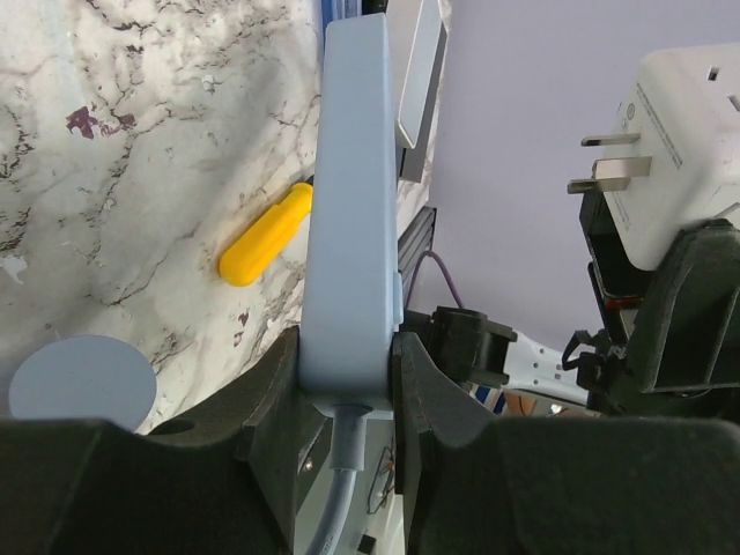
The estimated distance from the narrow blue socket at (353, 208) to the spot at (359, 61) is 0.067 meters.
The estimated distance from the spot at (81, 110) to the spot at (639, 397) is 0.311 meters.
The estimated distance from the spot at (22, 220) to the spot at (54, 488) is 0.117 meters.
The estimated distance from the spot at (557, 327) to the spot at (483, 56) is 0.463 meters.
